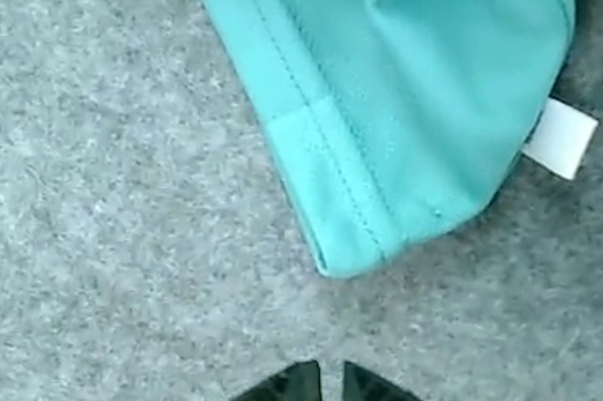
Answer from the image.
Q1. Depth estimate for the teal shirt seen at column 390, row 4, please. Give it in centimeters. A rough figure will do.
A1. 15cm

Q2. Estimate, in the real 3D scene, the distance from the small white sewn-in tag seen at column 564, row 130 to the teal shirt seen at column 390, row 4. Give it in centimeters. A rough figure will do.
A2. 4cm

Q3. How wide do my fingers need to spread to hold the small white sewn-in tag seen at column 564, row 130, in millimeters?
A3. 12mm

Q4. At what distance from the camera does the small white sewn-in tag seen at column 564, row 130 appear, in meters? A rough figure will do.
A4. 0.15m

